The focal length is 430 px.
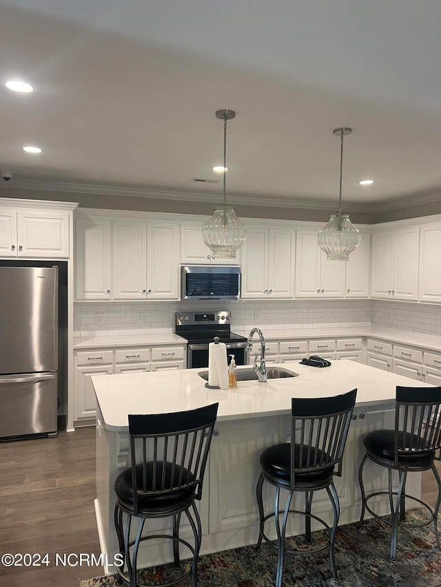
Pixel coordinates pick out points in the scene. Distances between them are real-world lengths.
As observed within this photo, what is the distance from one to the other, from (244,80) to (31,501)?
10.3 ft

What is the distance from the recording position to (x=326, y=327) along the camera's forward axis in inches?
244

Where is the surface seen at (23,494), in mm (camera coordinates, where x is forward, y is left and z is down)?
(3221, 1471, 1505)

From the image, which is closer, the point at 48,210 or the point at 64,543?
the point at 64,543

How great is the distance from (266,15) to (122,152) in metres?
2.17

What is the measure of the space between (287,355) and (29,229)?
3287mm

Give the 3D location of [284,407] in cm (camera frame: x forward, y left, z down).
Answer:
(253, -38, 67)

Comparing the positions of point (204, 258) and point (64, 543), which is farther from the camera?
point (204, 258)

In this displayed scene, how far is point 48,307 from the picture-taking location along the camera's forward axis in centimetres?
427

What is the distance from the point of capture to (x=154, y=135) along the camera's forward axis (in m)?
3.14

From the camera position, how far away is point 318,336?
5.52 metres

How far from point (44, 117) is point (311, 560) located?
126 inches

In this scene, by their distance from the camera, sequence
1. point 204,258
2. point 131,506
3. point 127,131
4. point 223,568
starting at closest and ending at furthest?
point 131,506, point 223,568, point 127,131, point 204,258

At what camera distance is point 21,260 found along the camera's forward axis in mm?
4402

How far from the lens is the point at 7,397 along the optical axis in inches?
165

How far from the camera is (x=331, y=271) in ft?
19.3

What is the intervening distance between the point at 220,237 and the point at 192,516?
177 centimetres

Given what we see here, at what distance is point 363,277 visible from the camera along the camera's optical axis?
6.04 meters

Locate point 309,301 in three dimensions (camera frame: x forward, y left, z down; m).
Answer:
(6.04, -1.24, 0.11)

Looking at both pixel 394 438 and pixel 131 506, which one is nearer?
pixel 131 506

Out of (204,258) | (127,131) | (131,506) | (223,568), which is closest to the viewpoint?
(131,506)

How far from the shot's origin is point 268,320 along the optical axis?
5914 mm

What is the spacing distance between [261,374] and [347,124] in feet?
5.89
